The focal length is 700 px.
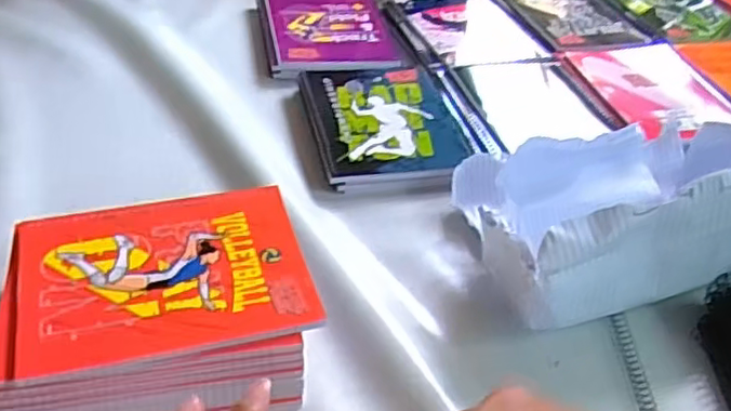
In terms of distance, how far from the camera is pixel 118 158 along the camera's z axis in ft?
2.289

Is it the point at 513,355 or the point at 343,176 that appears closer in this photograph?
the point at 513,355

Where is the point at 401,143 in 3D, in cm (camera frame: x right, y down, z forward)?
(3.7, -6.3, 71.6)

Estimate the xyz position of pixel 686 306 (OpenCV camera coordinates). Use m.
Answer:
(0.268, 0.085, 0.587)

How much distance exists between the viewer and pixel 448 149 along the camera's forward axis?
2.344ft

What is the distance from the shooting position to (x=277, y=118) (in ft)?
2.518

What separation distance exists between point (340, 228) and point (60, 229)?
0.751ft

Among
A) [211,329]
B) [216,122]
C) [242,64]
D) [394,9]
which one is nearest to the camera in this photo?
[211,329]

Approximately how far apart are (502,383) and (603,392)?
0.249 ft

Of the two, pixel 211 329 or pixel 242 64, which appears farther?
pixel 242 64

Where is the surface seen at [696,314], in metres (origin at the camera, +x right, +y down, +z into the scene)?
(0.274, 0.090, 0.580)

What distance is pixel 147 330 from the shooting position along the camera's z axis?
471mm

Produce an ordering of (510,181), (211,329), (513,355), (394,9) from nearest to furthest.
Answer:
(211,329) → (513,355) → (510,181) → (394,9)

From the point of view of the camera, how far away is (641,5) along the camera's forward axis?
1043 millimetres

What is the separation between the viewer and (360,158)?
0.694 meters

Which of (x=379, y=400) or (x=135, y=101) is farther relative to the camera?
(x=135, y=101)

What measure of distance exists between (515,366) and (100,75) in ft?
1.846

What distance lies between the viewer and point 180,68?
2.746 feet

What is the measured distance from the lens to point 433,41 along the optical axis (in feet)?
2.969

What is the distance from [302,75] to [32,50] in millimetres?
321

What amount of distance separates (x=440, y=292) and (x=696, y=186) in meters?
0.215

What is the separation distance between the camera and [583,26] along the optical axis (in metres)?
1.006

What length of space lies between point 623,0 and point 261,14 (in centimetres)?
54.9
